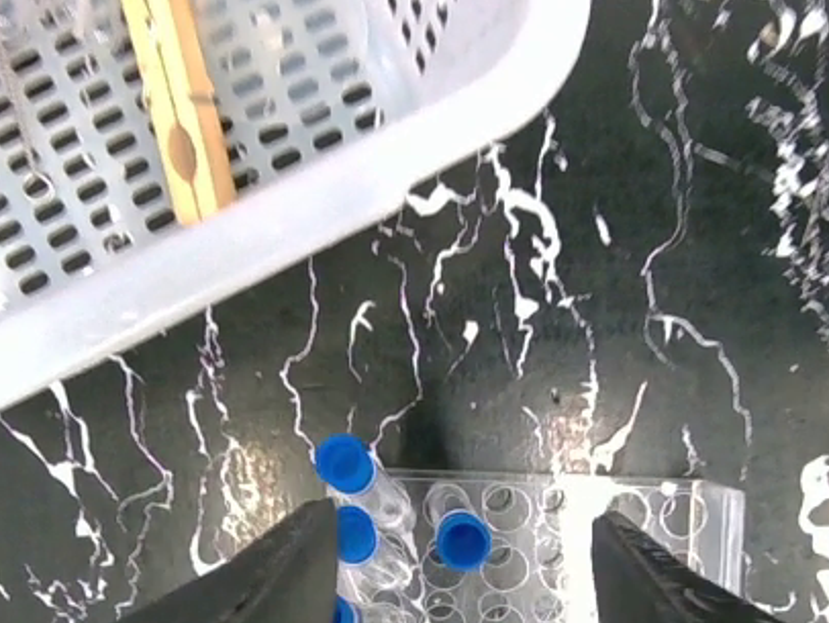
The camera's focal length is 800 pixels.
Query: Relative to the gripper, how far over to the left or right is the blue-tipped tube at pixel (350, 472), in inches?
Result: 1in left.
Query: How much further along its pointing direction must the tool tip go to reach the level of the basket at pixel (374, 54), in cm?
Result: 19cm.
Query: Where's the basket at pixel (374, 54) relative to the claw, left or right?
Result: Left.
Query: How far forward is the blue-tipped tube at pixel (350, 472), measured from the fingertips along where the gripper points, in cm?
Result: 3cm.
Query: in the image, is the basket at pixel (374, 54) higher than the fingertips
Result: Yes.
